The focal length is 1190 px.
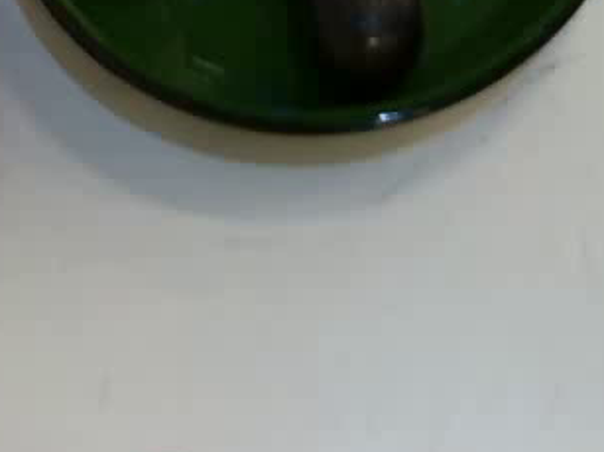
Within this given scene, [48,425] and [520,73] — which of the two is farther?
[520,73]

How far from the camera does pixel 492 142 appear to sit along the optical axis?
0.436 meters

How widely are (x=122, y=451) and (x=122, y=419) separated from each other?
1.1cm

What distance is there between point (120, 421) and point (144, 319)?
0.120 feet

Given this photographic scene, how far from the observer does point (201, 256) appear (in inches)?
16.51

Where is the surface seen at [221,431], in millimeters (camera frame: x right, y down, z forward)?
(-27, 70, 402)

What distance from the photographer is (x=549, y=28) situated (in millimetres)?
412

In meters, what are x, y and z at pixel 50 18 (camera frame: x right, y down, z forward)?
(-0.094, -0.077, 0.444)

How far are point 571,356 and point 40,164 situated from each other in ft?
0.653

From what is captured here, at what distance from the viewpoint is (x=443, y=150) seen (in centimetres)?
43.4

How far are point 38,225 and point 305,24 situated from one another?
0.123 metres

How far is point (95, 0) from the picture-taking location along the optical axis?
43.6cm

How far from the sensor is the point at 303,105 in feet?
1.423

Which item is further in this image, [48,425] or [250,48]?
[250,48]

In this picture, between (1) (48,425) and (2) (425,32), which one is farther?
(2) (425,32)

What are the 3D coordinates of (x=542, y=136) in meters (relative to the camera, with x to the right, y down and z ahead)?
(0.086, -0.032, 0.437)

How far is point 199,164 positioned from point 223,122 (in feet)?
0.093

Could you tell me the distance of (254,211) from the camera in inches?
16.73

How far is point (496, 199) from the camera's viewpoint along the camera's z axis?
0.429 meters

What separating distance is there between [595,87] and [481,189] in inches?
2.26

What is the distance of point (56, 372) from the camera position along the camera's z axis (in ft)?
1.328
